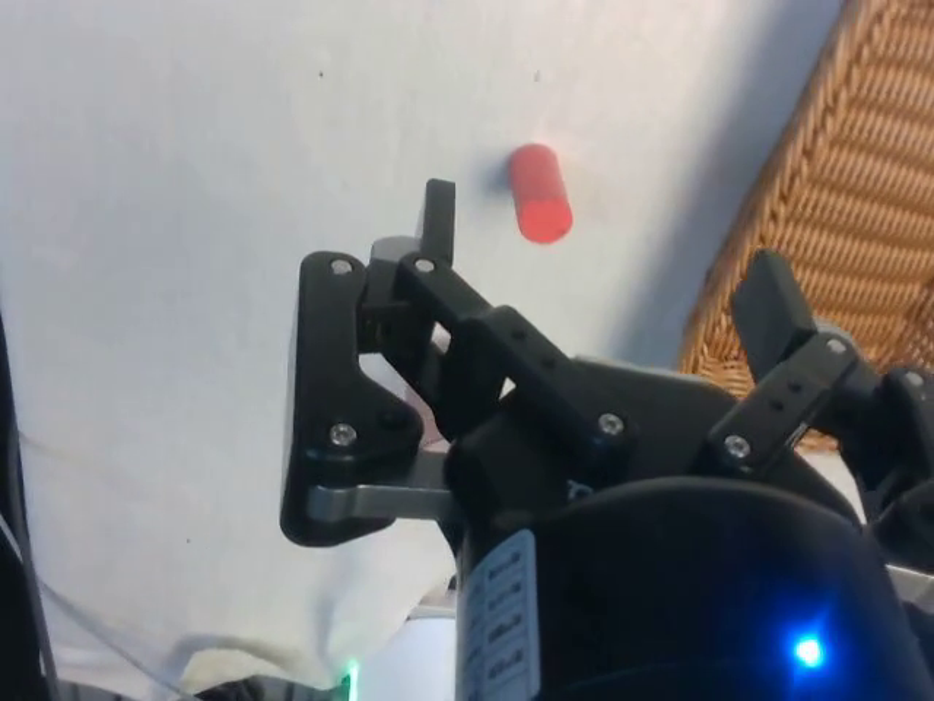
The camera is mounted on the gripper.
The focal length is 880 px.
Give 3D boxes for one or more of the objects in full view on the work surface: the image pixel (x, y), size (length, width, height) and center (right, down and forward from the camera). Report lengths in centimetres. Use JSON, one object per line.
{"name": "red cylinder", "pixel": [543, 209], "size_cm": [2.9, 2.8, 6.3], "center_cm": [4.0, -9.0, 49.0]}

